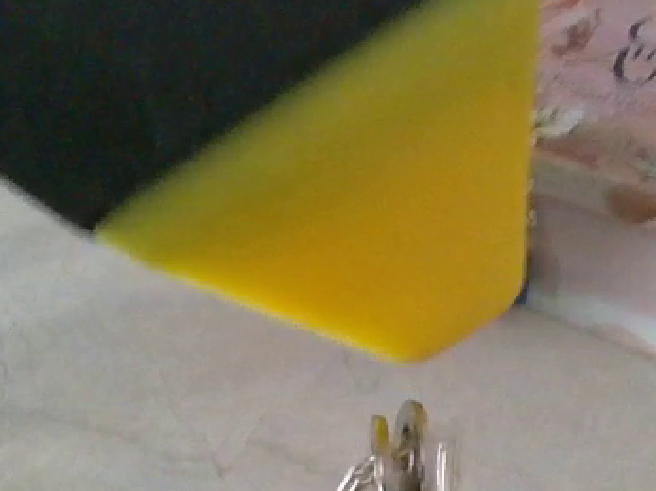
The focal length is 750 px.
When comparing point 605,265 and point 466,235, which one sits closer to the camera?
point 466,235

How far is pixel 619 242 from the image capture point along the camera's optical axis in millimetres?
274

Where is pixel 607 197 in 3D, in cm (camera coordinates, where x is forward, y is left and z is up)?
(26.4, -10.1, 1.7)

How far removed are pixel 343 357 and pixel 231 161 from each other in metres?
0.288

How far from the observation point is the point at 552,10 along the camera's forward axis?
14.17 inches

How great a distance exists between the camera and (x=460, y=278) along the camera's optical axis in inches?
2.53

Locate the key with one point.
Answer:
(396,480)

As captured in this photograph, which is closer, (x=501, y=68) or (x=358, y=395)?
(x=501, y=68)

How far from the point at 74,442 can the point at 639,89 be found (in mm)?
281

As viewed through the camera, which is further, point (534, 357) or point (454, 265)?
point (534, 357)

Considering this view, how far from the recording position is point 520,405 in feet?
0.970

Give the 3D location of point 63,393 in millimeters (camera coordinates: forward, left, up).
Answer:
(345, 122, -69)

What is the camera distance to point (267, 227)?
0.169 feet

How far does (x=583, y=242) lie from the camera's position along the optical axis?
28.6cm

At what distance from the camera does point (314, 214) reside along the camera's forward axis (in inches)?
2.04

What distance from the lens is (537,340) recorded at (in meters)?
0.319

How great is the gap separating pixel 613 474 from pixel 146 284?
0.247 metres
